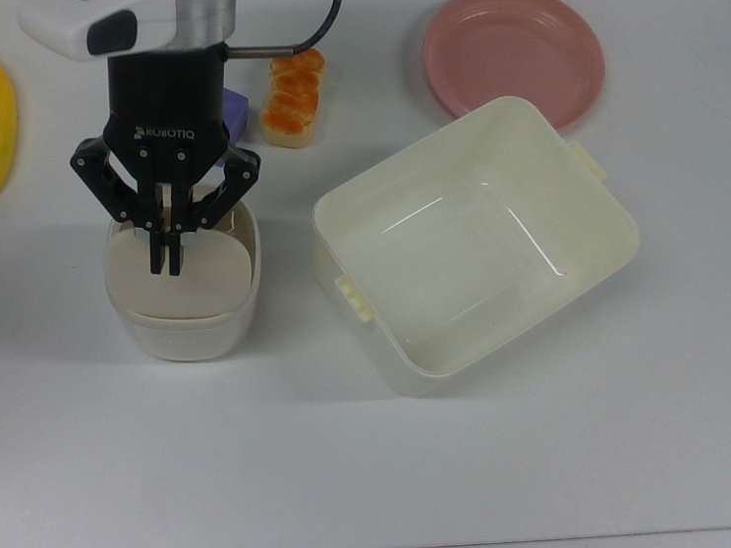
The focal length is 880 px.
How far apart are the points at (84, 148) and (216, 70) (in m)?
0.113
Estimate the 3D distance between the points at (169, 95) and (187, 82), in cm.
1.3
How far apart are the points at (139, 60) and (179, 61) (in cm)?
2.4
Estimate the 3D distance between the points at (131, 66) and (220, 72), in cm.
5.9
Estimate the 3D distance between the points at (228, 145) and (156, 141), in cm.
4.8
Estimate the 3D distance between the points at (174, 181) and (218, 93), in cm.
6.9
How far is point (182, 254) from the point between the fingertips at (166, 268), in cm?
2.2
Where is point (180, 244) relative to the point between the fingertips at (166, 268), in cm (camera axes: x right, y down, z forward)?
1.2, -1.9, -1.9
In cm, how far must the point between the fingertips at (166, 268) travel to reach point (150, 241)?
3.3
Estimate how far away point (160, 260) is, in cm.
63.8
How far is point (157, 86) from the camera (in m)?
0.535
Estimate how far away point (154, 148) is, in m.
0.583
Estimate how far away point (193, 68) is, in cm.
53.4
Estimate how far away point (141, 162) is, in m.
0.579
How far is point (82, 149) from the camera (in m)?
0.595
